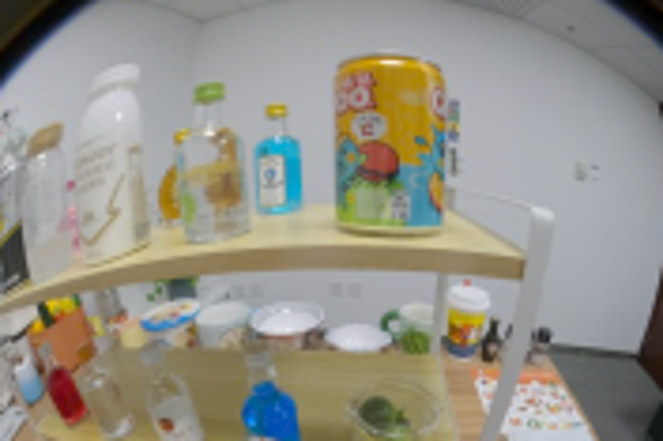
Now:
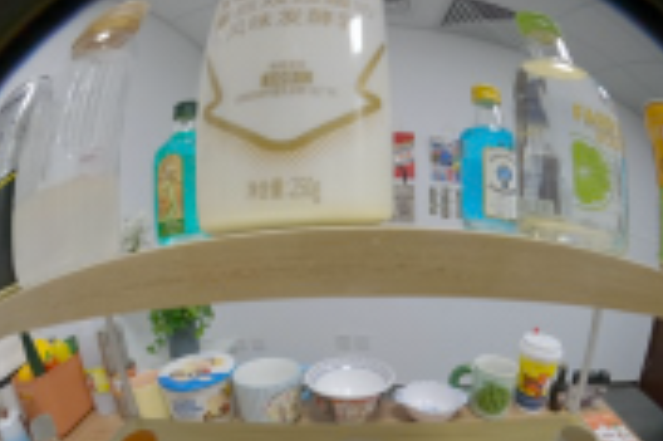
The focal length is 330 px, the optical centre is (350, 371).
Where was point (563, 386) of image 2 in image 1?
[495, 338]
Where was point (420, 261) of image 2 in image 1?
[105, 279]
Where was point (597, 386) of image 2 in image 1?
[534, 342]
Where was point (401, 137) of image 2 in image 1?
hidden
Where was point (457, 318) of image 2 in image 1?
hidden
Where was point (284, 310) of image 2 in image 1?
hidden
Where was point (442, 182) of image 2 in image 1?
hidden
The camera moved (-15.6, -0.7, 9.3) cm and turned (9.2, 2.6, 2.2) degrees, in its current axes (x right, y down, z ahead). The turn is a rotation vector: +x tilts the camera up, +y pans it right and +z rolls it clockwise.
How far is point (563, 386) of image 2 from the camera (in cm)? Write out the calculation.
Same point in image 1: (495, 338)
Lens distortion: too large to triangulate
Depth: about 55.6 cm
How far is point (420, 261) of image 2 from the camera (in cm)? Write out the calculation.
Same point in image 1: (105, 279)
Lens distortion: too large to triangulate
Depth: about 4.8 cm
